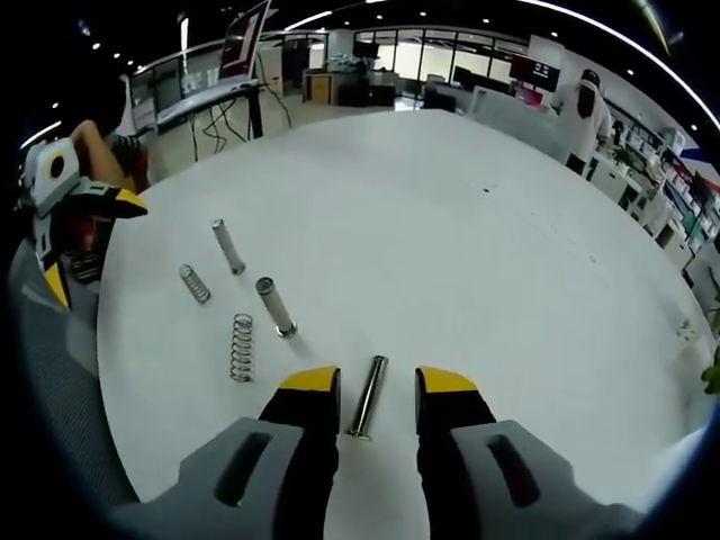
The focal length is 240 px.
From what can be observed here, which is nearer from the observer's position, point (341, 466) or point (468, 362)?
point (341, 466)

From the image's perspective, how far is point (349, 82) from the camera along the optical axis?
344.9 centimetres

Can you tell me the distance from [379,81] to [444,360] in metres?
5.05

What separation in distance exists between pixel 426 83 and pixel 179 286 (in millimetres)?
4806

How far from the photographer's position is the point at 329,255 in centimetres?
22.9

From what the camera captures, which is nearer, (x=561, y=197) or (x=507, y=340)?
(x=507, y=340)

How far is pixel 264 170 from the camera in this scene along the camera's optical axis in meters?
0.36

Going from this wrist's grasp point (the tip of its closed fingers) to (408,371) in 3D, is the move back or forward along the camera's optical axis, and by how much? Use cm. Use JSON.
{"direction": "forward", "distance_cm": 3.1}

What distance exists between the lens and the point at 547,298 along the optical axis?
8.03 inches

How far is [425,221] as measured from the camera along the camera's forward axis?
0.28m

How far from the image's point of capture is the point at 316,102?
3789mm

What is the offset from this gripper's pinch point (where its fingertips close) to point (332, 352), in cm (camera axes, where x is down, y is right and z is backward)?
(0.0, -3.1, -3.9)

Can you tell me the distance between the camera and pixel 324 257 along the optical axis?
228mm

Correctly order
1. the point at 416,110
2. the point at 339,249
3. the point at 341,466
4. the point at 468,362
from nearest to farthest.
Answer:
1. the point at 341,466
2. the point at 468,362
3. the point at 339,249
4. the point at 416,110

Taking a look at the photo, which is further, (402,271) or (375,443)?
(402,271)

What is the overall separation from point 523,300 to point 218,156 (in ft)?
2.02

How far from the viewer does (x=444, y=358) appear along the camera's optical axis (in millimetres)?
164

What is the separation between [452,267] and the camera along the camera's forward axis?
0.746 ft

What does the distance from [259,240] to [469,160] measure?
1.433 feet

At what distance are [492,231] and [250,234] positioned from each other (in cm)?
29.4

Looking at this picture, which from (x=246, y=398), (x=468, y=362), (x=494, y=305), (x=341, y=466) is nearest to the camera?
(x=341, y=466)

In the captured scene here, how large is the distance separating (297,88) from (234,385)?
18.270 ft

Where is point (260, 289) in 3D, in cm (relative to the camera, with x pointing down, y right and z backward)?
(1.3, -6.3, -12.9)

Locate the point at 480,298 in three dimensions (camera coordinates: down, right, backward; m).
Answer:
(0.029, 0.103, -0.202)

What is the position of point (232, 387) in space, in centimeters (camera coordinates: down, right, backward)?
(8.8, -9.9, -13.7)

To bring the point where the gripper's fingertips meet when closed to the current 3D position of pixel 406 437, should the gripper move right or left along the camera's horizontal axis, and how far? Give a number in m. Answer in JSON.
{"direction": "right", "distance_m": 0.020}

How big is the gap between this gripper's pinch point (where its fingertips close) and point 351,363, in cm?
3.8
